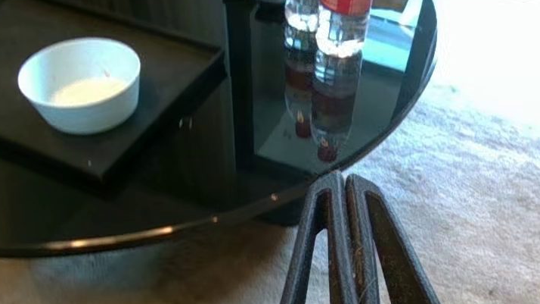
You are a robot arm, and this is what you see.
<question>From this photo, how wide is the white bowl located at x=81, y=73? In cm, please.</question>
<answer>Around 11.9 centimetres across.</answer>
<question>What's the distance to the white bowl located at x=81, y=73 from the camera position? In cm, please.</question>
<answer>Looks like 55.1 centimetres.</answer>
